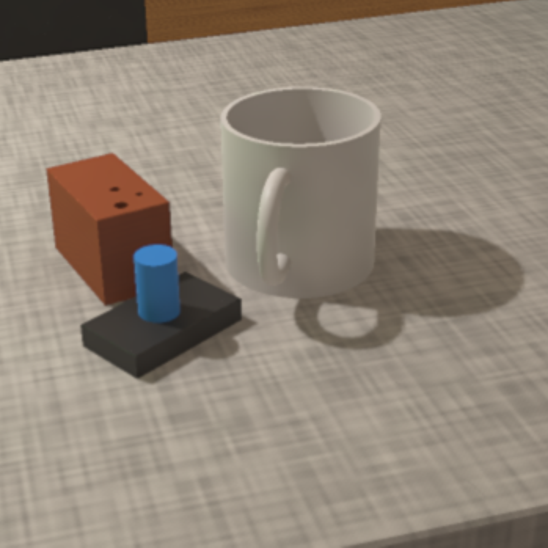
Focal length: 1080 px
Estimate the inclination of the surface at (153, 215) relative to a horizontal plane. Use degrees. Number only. 89
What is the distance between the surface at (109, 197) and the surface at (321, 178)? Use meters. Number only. 0.11
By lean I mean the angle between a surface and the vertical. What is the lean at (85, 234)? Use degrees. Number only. 0
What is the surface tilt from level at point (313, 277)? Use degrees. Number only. 90
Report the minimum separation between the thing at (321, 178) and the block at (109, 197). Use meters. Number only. 0.03
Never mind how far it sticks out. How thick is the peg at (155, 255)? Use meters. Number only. 0.02
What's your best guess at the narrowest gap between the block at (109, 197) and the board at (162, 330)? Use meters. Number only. 0.01
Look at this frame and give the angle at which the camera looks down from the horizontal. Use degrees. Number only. 30
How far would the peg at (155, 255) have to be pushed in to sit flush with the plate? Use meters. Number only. 0.03
